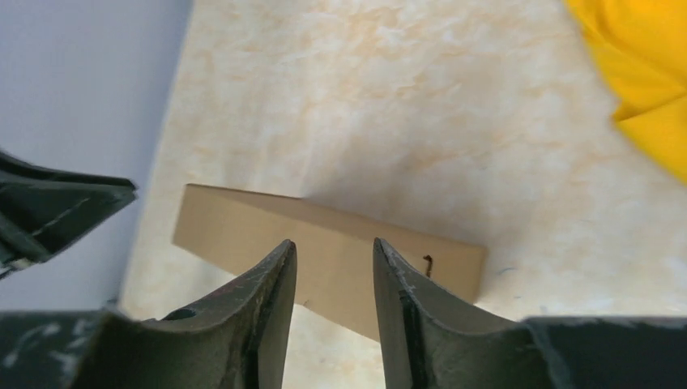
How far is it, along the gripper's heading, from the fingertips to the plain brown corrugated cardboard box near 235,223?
9.7 cm
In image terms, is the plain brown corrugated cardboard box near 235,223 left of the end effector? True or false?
true
